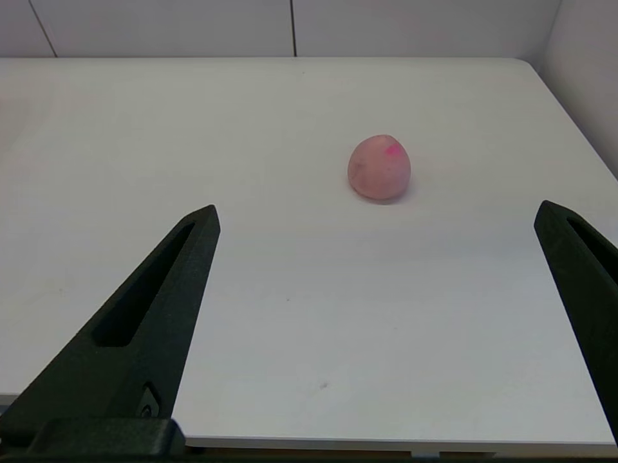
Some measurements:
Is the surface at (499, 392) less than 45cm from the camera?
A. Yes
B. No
A.

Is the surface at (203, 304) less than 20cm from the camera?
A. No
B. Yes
A.

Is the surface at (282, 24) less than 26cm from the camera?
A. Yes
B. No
B.

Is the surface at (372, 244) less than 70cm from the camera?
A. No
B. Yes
B.

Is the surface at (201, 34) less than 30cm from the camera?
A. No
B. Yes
A.

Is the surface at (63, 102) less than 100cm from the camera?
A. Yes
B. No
A.

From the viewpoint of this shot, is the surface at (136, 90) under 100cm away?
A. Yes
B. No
A.

